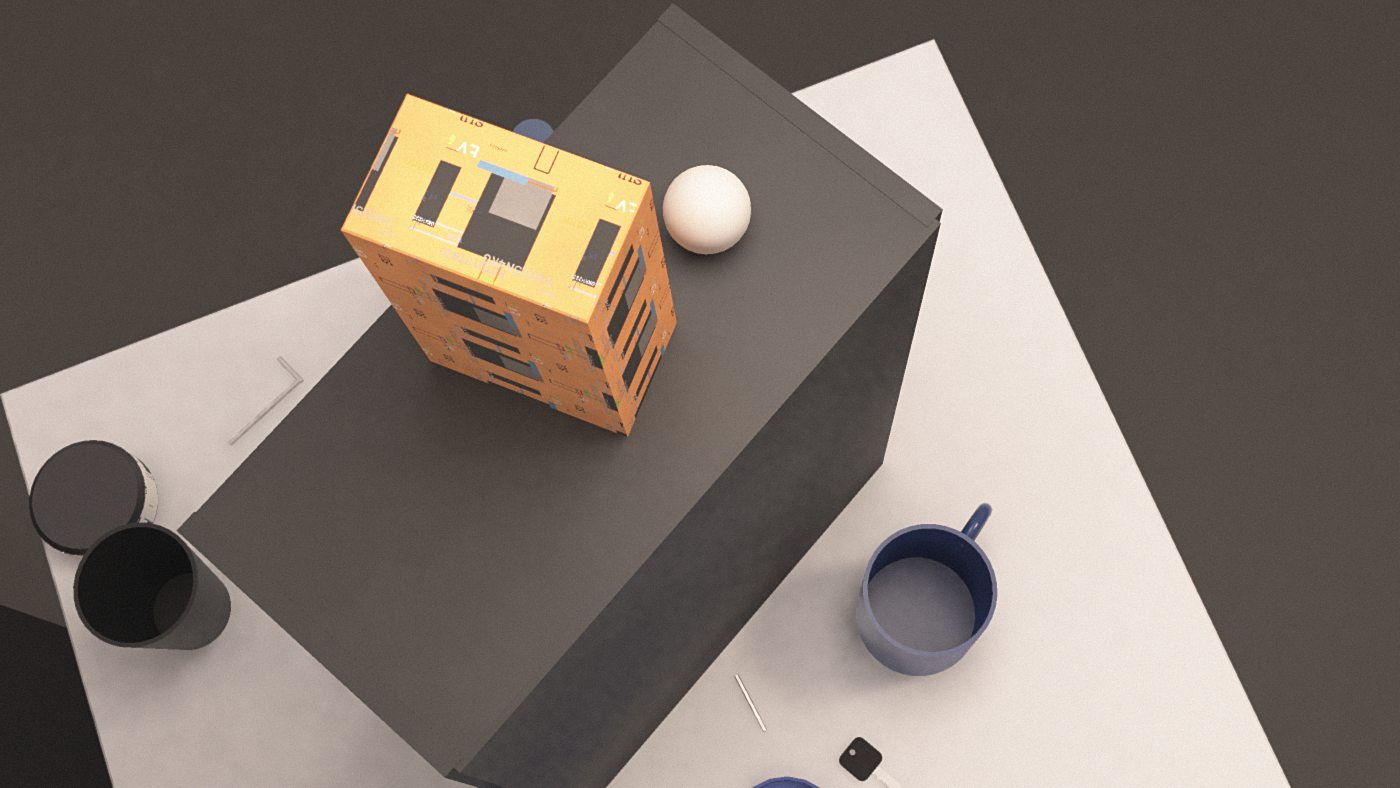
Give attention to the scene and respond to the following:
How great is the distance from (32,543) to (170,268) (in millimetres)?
381

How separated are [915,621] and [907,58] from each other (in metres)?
0.438

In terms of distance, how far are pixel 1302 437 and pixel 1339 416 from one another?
5.3 cm

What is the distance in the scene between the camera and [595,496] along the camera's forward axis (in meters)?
0.769

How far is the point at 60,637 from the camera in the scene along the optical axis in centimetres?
194.3

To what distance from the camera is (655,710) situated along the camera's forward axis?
114.3cm

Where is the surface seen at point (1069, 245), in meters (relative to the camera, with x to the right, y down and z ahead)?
(0.461, -0.185, 2.162)

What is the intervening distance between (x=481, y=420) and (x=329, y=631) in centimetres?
11.4

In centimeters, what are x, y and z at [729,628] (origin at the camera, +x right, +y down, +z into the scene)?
(2.0, 15.9, 117.2)

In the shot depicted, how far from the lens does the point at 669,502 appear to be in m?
0.766

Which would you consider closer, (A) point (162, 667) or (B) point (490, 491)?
(B) point (490, 491)

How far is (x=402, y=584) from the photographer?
76.2 centimetres

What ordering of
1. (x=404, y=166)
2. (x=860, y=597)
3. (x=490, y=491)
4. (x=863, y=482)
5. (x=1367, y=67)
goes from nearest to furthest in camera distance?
(x=404, y=166)
(x=490, y=491)
(x=860, y=597)
(x=863, y=482)
(x=1367, y=67)

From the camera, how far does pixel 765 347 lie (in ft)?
2.571

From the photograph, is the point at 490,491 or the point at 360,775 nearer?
the point at 490,491

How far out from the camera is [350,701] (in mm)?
1232

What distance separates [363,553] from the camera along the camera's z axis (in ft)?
2.515
